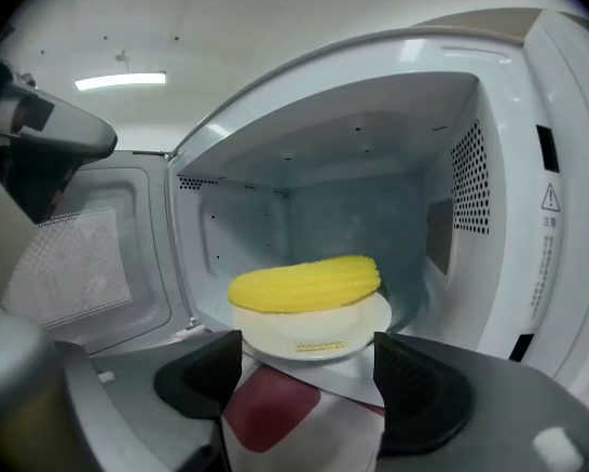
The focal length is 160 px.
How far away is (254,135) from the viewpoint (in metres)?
0.12

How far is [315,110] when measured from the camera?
9.2cm

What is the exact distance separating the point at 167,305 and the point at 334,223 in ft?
1.04

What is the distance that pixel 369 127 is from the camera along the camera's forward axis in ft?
0.35

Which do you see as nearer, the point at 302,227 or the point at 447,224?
the point at 447,224

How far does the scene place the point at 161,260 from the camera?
6.90 inches

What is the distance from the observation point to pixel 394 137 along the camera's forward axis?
0.385ft

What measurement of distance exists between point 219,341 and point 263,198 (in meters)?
0.29

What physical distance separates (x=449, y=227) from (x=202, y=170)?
26.6cm

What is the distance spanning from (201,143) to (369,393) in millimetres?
258

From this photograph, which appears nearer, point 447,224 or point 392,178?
point 447,224

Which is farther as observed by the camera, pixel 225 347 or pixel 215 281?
pixel 215 281

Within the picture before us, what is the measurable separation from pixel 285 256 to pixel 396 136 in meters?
0.32

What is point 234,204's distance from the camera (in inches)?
10.47

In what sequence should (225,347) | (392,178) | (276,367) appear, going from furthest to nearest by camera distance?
(392,178), (276,367), (225,347)

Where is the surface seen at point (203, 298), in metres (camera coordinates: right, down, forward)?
(-0.133, 0.088, 0.211)

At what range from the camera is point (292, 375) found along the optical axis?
0.377ft

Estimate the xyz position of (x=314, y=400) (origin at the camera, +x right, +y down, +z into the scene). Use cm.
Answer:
(1.5, 14.0, 10.0)

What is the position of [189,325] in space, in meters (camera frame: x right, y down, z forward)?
(-0.154, 0.125, 0.194)

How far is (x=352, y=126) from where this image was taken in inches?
4.30

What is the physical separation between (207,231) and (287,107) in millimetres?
195

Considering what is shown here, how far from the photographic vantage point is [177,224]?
0.617 feet

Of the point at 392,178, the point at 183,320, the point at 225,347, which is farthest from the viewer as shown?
the point at 392,178
